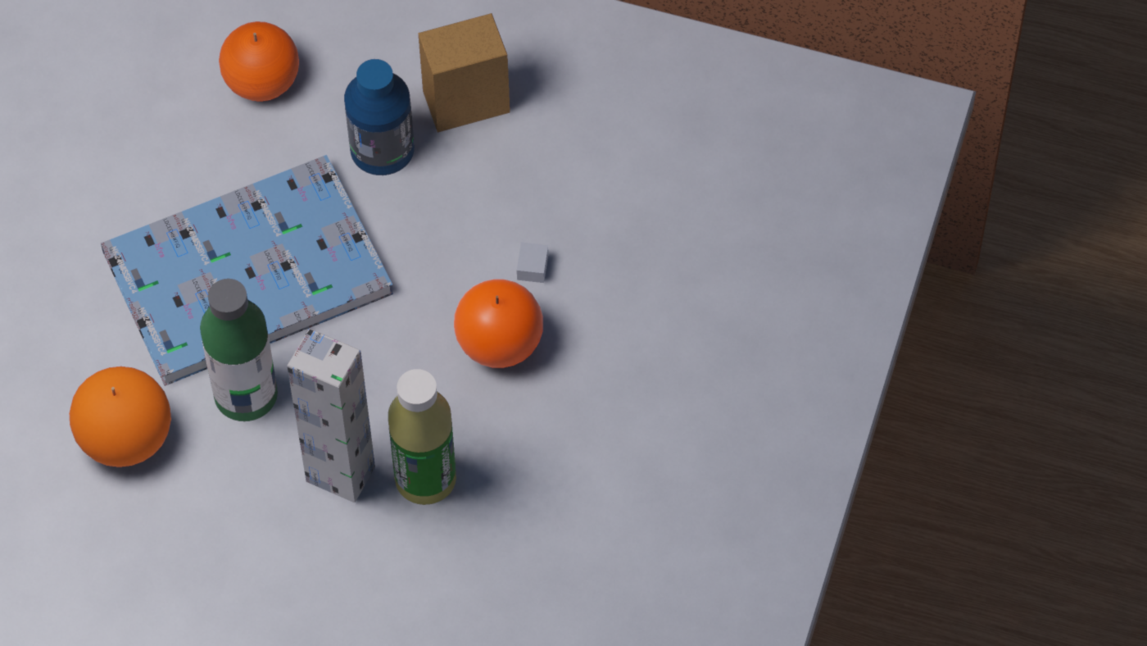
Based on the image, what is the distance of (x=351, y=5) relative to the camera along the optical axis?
118.98 inches

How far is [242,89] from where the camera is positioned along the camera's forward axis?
2938mm

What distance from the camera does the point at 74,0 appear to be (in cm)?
302.7

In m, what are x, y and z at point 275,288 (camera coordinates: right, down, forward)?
(-0.244, -0.029, 2.865)

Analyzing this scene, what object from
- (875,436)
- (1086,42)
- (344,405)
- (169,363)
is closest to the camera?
(344,405)

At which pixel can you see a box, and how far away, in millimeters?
(464, 72), 2892 millimeters

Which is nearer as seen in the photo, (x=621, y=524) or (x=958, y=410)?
(x=621, y=524)

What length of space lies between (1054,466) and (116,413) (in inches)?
44.09

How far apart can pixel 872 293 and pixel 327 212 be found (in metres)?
0.455

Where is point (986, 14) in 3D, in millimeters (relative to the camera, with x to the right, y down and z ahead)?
(378, -282, 3201)

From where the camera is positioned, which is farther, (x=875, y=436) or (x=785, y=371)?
(x=875, y=436)

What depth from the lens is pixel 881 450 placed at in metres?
3.497

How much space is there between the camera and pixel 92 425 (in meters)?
2.751

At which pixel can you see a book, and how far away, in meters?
(255, 244), 2.886 meters

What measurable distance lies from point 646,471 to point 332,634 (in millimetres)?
284

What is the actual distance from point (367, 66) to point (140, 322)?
0.278m

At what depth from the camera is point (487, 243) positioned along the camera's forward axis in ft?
9.529

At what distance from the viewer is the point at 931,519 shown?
345.9 centimetres

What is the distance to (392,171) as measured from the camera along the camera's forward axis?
2.935 metres
